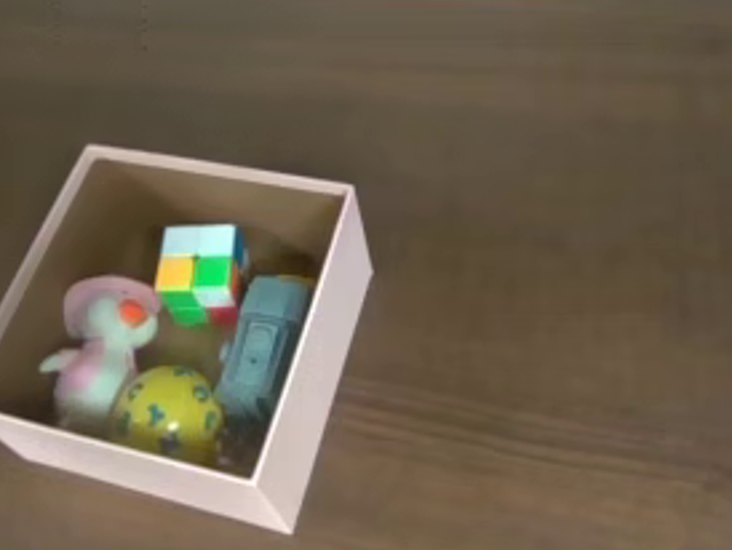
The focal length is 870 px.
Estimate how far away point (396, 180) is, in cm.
64.8
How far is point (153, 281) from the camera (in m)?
0.626
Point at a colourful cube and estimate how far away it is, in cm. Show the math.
Pixel: (201, 270)
Opposite edges: (201, 225), (201, 324)
Apparent span = 324 - 225 = 99 px
True span: about 6.7 cm
Depth = focal length * true span / apparent span = 870 * 6.7 / 99 = 58.9 cm
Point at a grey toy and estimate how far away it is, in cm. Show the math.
Pixel: (279, 297)
Opposite edges: (233, 426), (282, 279)
Apparent span = sqrt((282 - 233)^2 + (426 - 279)^2) = 155 px
True span: about 9.1 cm
Depth = focal length * true span / apparent span = 870 * 9.1 / 155 = 51.1 cm
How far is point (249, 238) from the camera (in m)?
0.618
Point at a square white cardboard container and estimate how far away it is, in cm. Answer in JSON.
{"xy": [260, 500], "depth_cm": 45.2}
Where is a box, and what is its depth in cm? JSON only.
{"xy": [137, 193], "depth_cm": 60.5}
